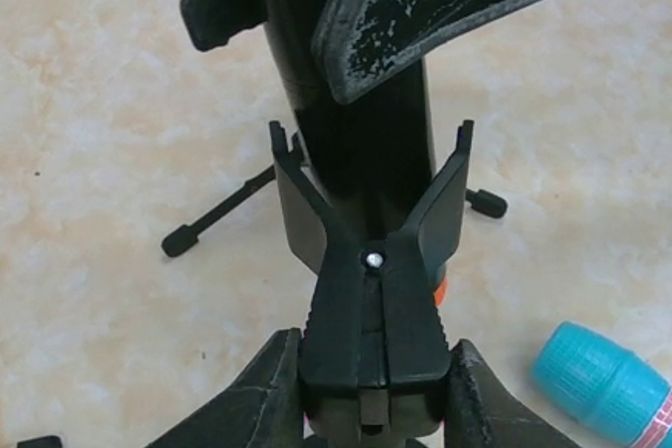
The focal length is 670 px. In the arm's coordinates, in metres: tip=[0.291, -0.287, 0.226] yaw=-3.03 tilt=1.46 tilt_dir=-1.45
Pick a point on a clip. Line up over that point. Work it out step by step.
Clip: at (375, 262)
Where the gripper would land: (372, 355)
Gap right in the picture ≈ 0.001 m
Gap up in the picture ≈ 0.017 m
Picture right, in the arm's axes = (cos(yaw), sin(yaw)) = (cos(-3.03), sin(-3.03)) = (-0.994, -0.111)
Picture up, in the arm's axes = (-sin(yaw), cos(yaw)) = (0.111, -0.994)
Move = gap right × picture right + gap up × picture up = 0.001 × (-0.994, -0.111) + 0.017 × (0.111, -0.994) = (0.001, -0.017) m
Goal = tip + move = (0.291, -0.287) + (0.001, -0.017) = (0.292, -0.304) m
Length of the move = √(0.001² + (-0.017)²) = 0.017 m
Lined up to begin with (within 0.02 m)? 0.017 < 0.02, so yes
